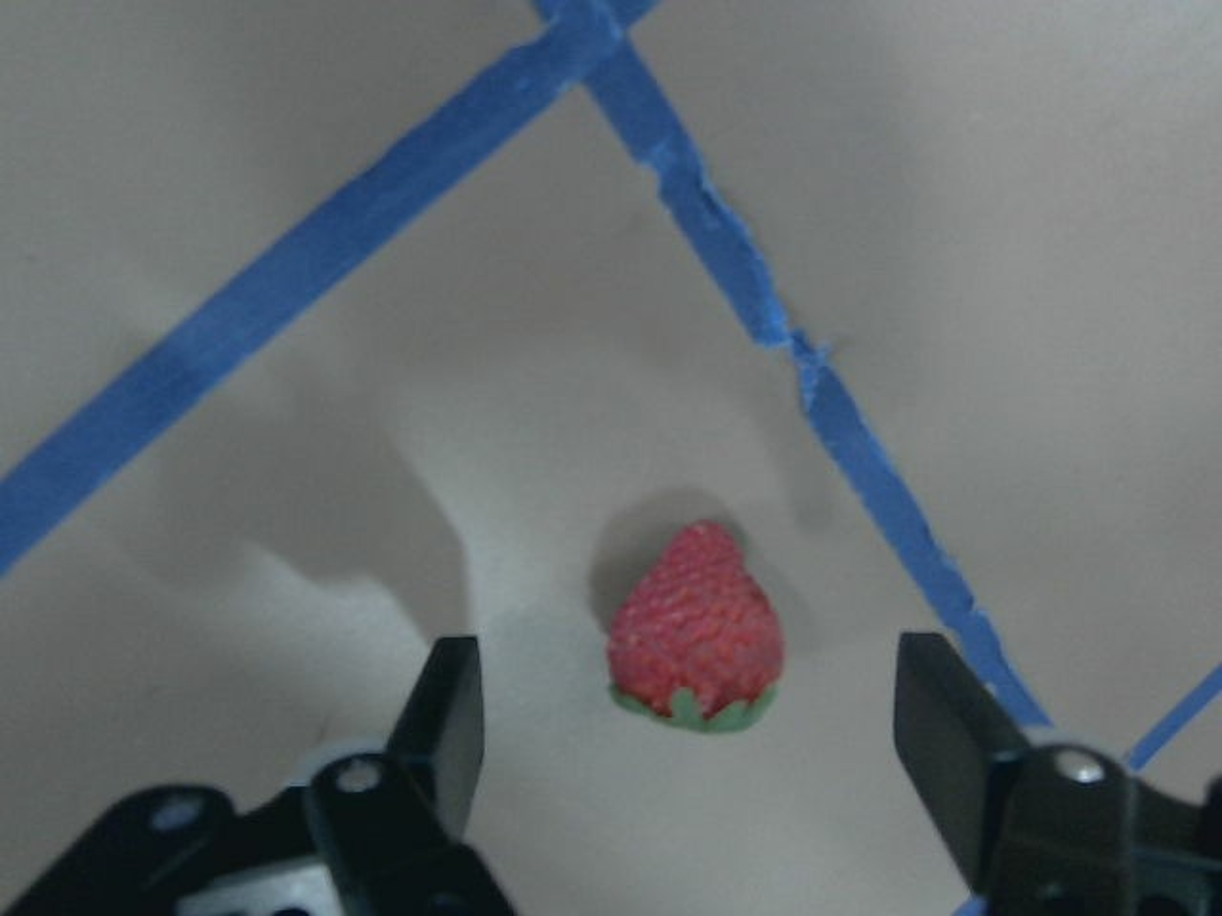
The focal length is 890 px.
the loose strawberry located at 695,623_width: 2.9cm.
